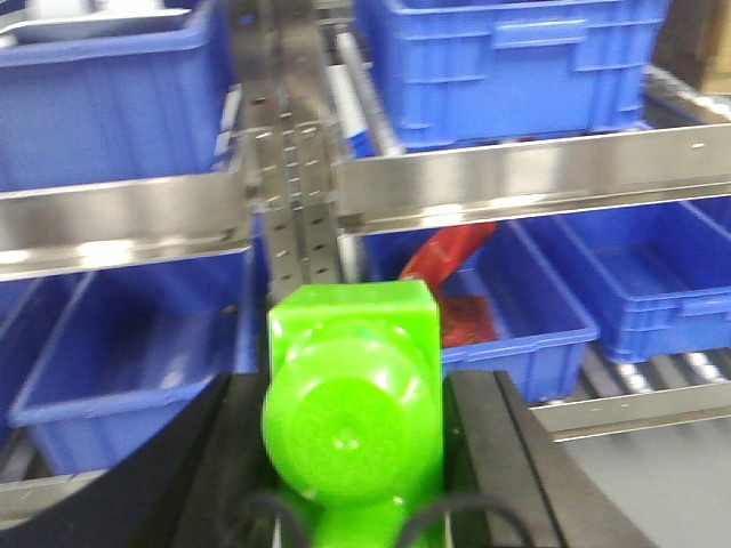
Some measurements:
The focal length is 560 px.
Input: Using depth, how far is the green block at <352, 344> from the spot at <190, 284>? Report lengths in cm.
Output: approx. 128.4 cm
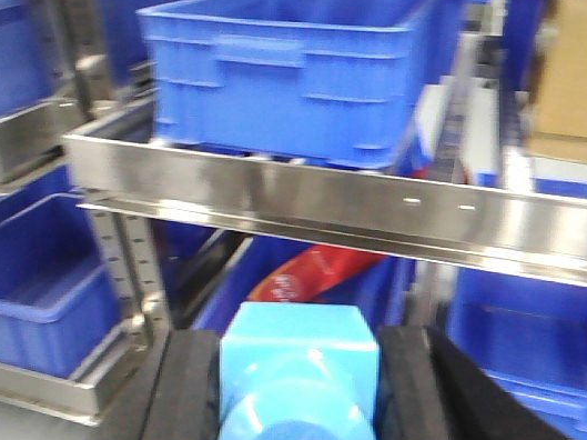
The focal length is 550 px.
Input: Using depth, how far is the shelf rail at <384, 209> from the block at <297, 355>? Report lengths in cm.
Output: approx. 54.3 cm
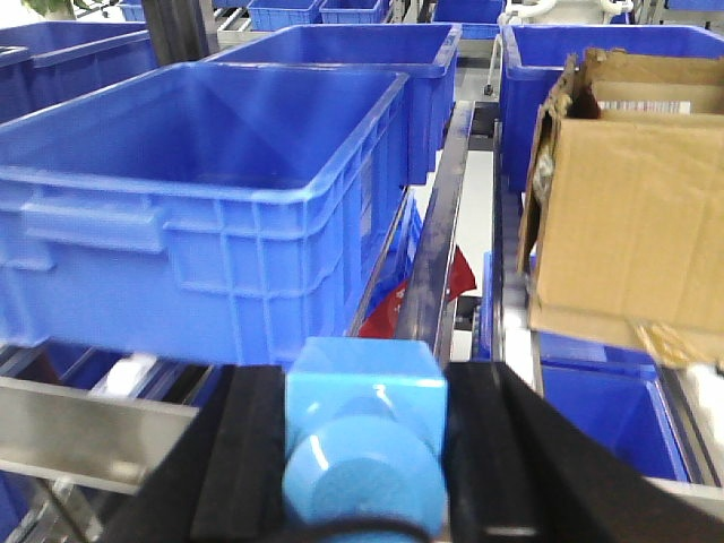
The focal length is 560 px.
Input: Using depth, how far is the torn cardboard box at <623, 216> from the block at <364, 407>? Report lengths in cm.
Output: approx. 39.1 cm
